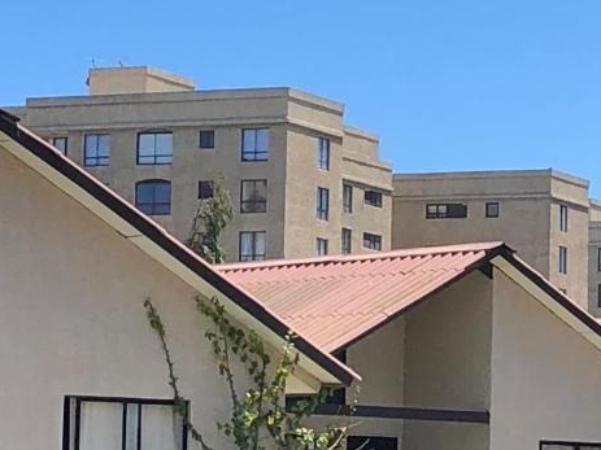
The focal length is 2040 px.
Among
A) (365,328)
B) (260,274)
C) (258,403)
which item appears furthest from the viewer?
(260,274)

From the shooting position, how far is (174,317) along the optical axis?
21655mm

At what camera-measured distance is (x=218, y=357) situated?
21.9 meters

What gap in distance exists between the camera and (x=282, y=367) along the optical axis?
70.2ft

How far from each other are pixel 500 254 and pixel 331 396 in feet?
16.0

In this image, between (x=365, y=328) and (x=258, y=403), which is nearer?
(x=258, y=403)

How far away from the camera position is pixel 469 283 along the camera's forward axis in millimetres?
28141

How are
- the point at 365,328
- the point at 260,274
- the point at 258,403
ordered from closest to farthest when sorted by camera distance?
the point at 258,403 < the point at 365,328 < the point at 260,274

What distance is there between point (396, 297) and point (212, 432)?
5434 mm

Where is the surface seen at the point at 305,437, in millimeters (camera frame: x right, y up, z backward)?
(53, -2170, -20750)

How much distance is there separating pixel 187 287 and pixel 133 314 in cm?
78

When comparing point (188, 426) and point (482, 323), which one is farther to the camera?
point (482, 323)

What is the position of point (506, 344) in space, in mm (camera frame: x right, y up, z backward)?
(2829, -1639, -28029)

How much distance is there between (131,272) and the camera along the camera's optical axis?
21.3m

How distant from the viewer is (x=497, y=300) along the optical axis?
27.9 meters

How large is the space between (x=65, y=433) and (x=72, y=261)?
1.76m

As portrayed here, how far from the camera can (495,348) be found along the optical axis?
27850 millimetres

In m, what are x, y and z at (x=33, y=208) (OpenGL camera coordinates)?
(-2.68, 0.17, -20.39)

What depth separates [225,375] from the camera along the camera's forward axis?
72.2 ft

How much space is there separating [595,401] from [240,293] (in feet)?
29.4

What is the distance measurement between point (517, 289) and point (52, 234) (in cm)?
941

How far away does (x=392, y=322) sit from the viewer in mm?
27625
